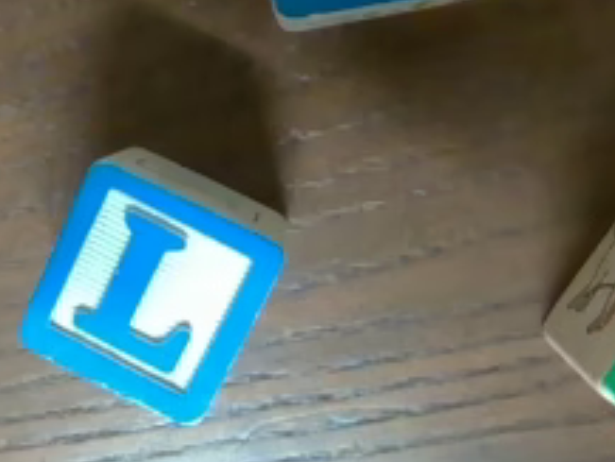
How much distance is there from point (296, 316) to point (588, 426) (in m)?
0.052

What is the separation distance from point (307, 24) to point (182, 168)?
0.109 ft

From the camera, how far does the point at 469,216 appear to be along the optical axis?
0.158 metres

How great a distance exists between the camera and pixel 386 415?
164 millimetres

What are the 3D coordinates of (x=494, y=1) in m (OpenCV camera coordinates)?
(0.028, -0.035, 0.153)

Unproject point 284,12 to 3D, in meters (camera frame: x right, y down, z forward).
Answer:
(-0.004, -0.028, 0.123)

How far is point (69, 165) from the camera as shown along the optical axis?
0.156 metres

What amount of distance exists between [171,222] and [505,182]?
2.31 inches

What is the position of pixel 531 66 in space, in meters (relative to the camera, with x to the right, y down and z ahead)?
(0.034, -0.025, 0.155)

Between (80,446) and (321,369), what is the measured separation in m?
0.046

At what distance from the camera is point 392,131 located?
156 mm

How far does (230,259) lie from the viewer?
0.128 metres

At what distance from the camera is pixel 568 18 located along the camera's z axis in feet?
0.505

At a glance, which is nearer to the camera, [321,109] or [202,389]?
[202,389]

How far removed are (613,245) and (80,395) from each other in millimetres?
91

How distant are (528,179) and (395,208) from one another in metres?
0.021

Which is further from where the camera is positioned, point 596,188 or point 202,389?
point 596,188

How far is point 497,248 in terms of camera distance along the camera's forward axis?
159mm

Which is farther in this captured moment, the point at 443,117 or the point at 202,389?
the point at 443,117

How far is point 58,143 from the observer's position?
0.155 m

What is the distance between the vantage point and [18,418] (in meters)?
0.162
